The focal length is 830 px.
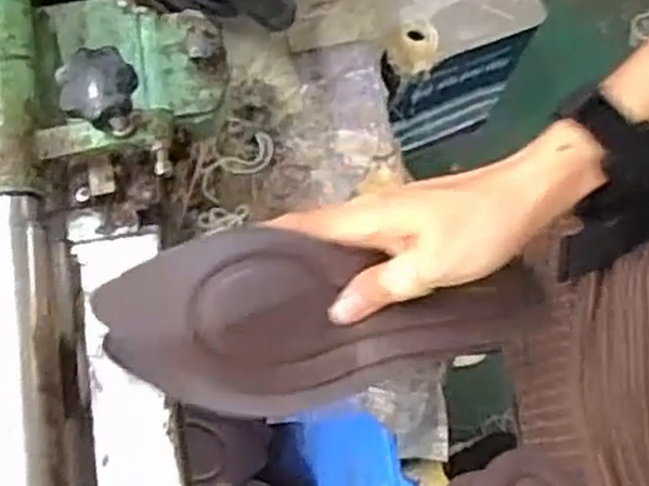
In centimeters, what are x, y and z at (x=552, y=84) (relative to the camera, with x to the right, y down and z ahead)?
(41.2, -29.5, 158.6)

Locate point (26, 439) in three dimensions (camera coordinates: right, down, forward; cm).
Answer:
(-14.2, 9.3, 38.5)

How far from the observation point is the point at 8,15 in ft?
1.450

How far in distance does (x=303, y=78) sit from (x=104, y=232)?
32.6cm

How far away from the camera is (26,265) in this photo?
0.409 m

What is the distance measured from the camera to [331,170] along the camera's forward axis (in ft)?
2.351

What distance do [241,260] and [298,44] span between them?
0.406 metres

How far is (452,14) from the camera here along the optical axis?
1.162 m

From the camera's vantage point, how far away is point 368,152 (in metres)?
0.728

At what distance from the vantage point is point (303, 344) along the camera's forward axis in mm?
424

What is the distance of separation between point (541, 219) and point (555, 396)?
21.9cm

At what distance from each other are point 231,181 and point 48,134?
0.890ft

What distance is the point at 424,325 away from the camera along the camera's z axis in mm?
447

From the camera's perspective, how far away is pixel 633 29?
1.549 meters

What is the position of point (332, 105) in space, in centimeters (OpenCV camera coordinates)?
(0.3, -12.2, 73.5)

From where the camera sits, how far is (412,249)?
1.349 ft

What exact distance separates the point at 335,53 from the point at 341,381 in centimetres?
39.7
